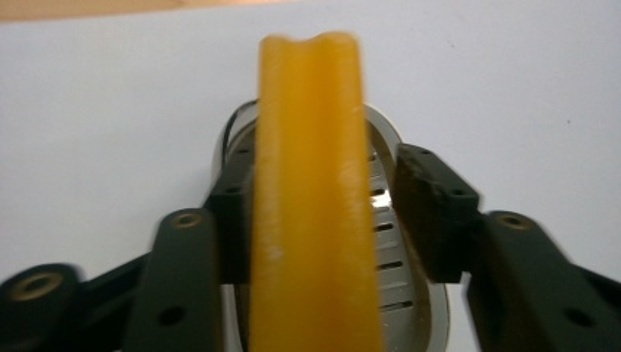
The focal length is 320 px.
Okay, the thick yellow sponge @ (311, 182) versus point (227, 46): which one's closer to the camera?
The thick yellow sponge @ (311, 182).
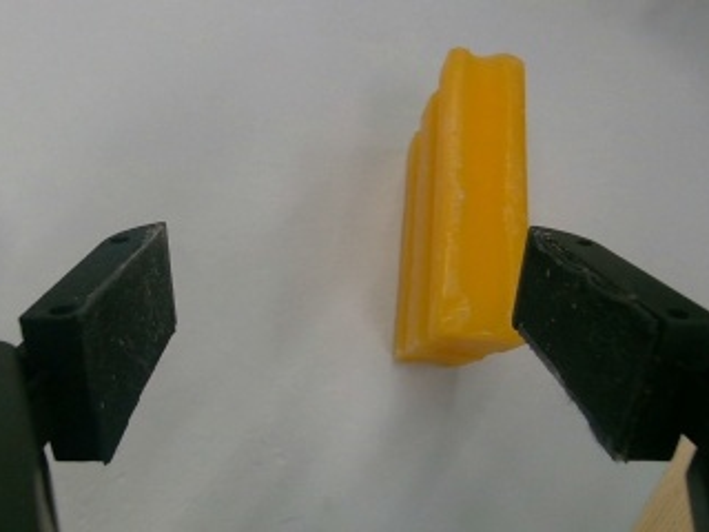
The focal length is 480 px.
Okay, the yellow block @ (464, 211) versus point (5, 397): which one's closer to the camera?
Point (5, 397).
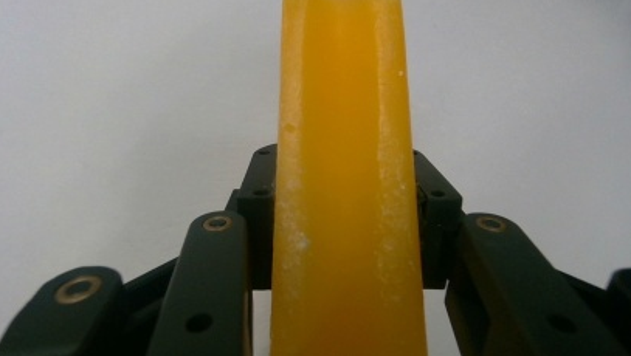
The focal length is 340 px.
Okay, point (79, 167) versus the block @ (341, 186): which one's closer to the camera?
The block @ (341, 186).
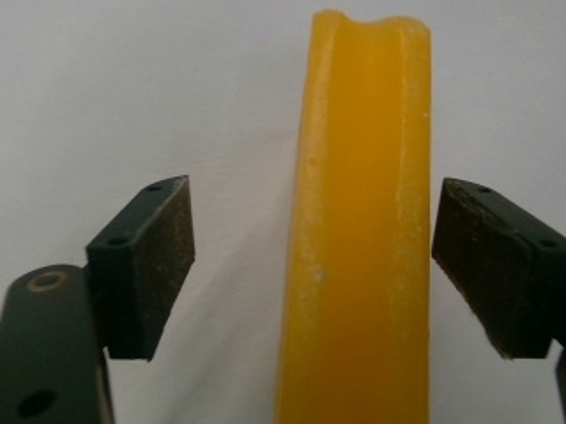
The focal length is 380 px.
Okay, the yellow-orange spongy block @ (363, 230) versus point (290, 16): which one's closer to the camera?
The yellow-orange spongy block @ (363, 230).
